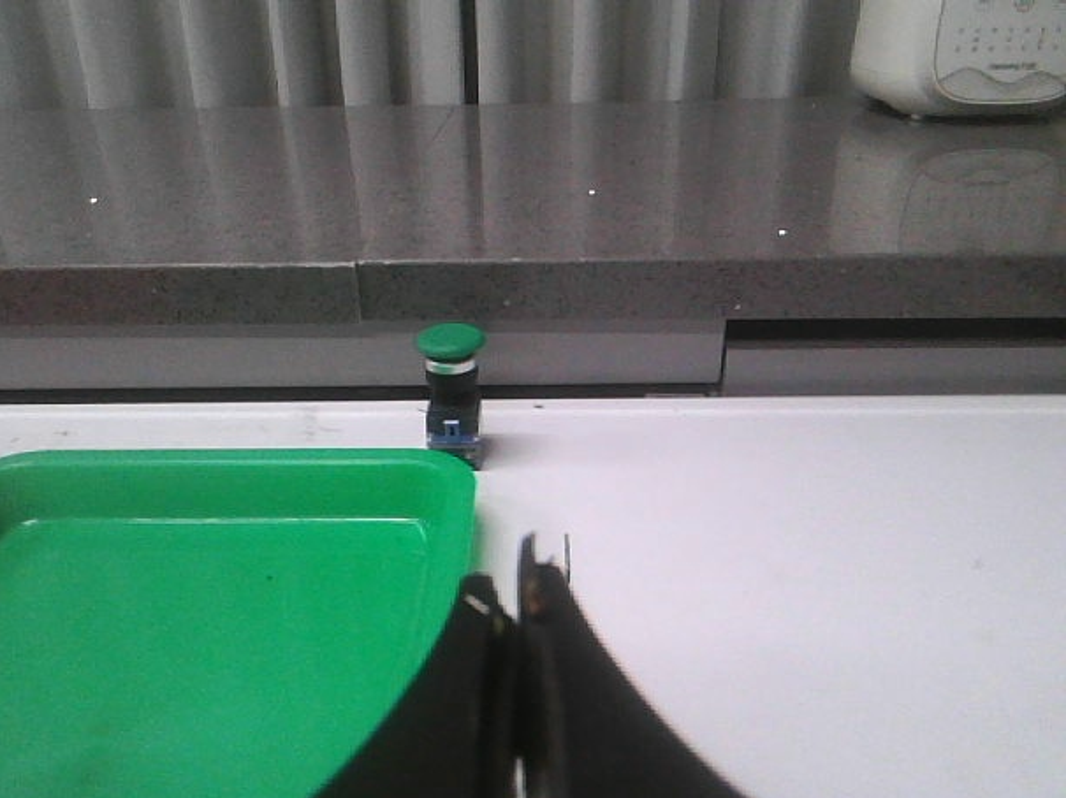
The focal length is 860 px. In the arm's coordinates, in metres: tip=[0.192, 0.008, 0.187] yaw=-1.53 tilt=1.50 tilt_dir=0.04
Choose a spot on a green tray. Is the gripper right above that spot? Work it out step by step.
Green tray: at (180, 631)
Where the gripper would land: below the picture
Error right in the picture ≈ -0.151 m
Error up in the picture ≈ 0.202 m
Picture right, in the arm's axes = (cos(yaw), sin(yaw)) = (cos(-1.53), sin(-1.53)) = (0.041, -0.999)
Picture up, in the arm's axes = (-sin(yaw), cos(yaw)) = (0.999, 0.041)
Move = error right × picture right + error up × picture up = -0.151 × (0.041, -0.999) + 0.202 × (0.999, 0.041) = (0.196, 0.159) m
Goal = tip + move = (0.192, 0.008) + (0.196, 0.159) = (0.388, 0.167) m
Length of the move = √(0.196² + 0.159²) = 0.252 m
Lined up (within 0.02 m)? 0.252 ≥ 0.02, so no
